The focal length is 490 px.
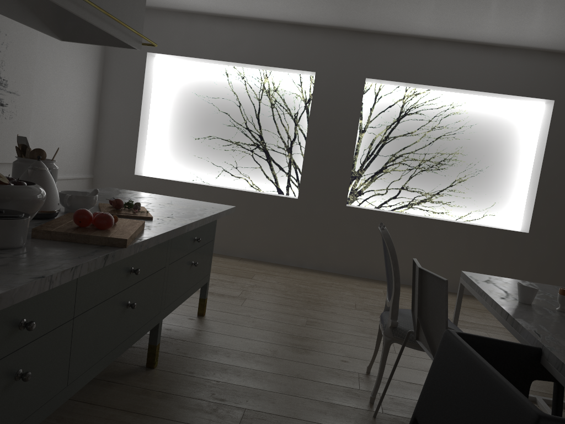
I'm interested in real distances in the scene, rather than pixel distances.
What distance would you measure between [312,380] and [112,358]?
3.41 ft

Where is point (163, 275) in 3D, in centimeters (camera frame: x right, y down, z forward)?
(-55, 29, 226)

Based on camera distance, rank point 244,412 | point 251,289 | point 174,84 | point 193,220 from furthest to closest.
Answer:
point 174,84
point 251,289
point 193,220
point 244,412

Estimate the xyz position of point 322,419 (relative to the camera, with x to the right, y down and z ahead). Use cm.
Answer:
(17, 89, 209)

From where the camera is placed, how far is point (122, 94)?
507cm

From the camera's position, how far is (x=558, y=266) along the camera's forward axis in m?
4.68

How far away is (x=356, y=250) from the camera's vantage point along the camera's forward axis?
4916mm

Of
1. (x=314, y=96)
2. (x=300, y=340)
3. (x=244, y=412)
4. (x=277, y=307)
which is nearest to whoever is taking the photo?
(x=244, y=412)

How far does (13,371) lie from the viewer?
1.25 metres

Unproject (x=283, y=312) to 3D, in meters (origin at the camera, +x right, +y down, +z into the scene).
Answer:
(0.01, 0.71, 3.47)

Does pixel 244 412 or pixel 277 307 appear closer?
pixel 244 412

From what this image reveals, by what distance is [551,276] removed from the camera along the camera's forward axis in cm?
470

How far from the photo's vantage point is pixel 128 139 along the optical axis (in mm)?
5110

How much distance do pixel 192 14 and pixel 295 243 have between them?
252cm

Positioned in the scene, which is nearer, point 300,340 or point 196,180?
point 300,340

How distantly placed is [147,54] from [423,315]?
4.19 meters

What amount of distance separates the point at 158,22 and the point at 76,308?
4141 mm

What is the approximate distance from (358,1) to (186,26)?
74.7 inches

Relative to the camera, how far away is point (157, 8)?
4.88 metres

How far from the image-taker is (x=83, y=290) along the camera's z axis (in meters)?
1.54

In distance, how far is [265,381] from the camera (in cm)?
236

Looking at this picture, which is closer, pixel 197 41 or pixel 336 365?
pixel 336 365

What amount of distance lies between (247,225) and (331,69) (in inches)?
69.3
